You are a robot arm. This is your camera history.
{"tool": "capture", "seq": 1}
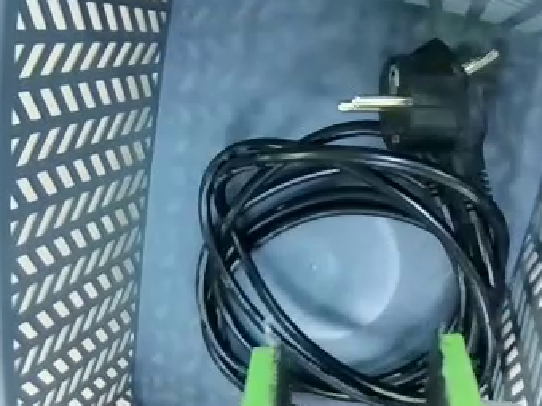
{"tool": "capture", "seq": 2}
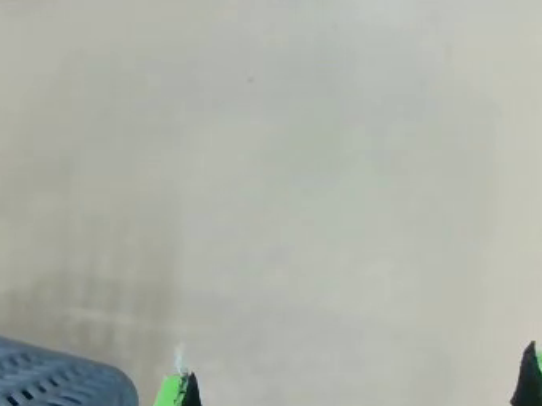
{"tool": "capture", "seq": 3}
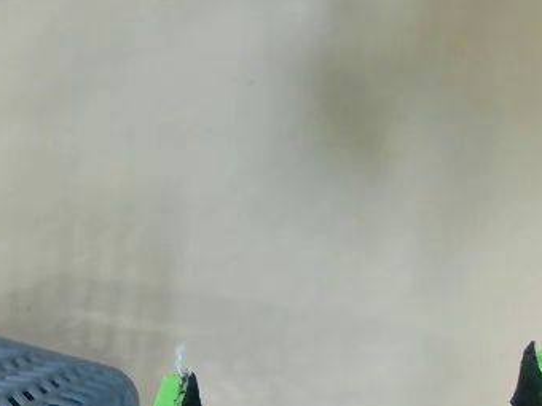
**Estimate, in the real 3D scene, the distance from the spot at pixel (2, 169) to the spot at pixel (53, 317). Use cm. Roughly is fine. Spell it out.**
Nine centimetres

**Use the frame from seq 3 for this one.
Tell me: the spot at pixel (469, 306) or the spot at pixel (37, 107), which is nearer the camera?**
The spot at pixel (469, 306)

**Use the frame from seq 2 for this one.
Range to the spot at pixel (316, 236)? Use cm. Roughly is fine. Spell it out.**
Twenty-eight centimetres

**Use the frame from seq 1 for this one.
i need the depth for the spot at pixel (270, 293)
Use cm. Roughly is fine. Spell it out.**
Thirty centimetres

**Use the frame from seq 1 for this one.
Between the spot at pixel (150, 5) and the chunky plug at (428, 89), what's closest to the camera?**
The chunky plug at (428, 89)

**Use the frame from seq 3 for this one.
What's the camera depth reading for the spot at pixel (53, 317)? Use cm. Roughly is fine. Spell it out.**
Thirty-one centimetres

